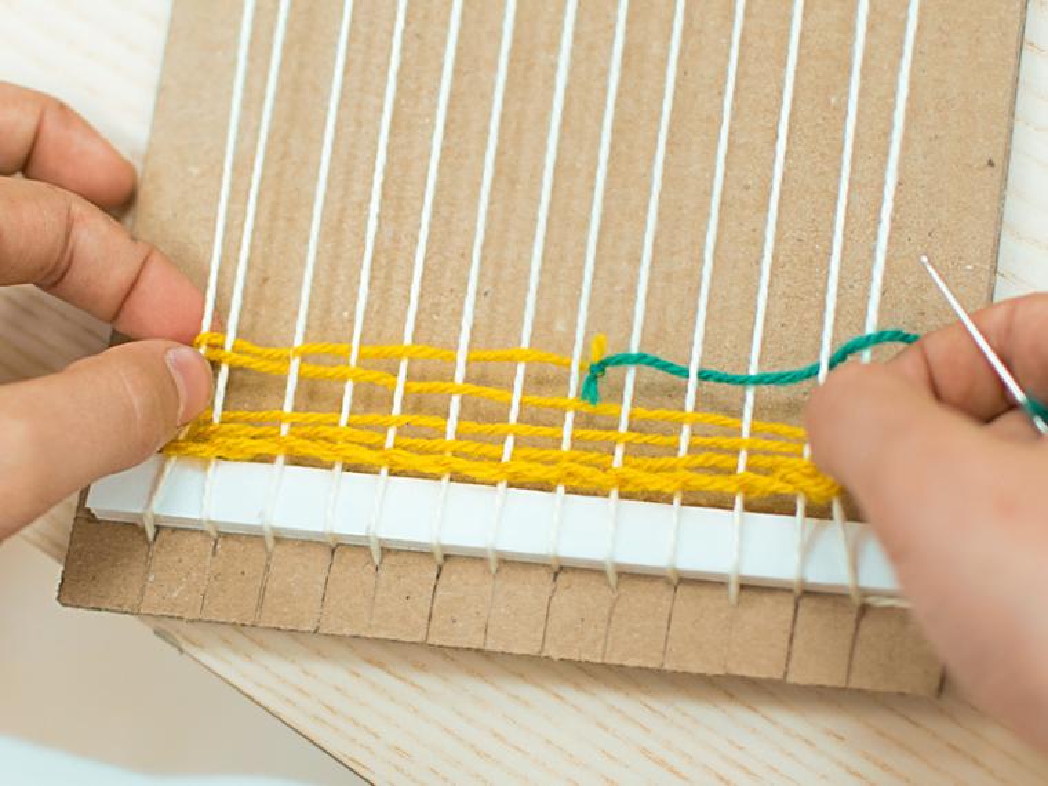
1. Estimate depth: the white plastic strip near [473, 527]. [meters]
The white plastic strip near [473, 527] lies at roughly 0.364 m from the camera.
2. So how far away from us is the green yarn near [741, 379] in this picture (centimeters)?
The distance between the lens and the green yarn near [741, 379] is 36.7 cm.
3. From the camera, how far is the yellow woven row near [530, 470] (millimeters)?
Relative to the camera, the yellow woven row near [530, 470] sits at a depth of 365 mm.
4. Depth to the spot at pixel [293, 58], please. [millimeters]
The spot at pixel [293, 58] appears at a camera distance of 399 mm.
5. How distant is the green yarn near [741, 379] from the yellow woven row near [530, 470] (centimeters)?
Between the yellow woven row near [530, 470] and the green yarn near [741, 379], the distance is 4.3 cm.
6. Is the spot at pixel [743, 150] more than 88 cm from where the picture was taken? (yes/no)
No
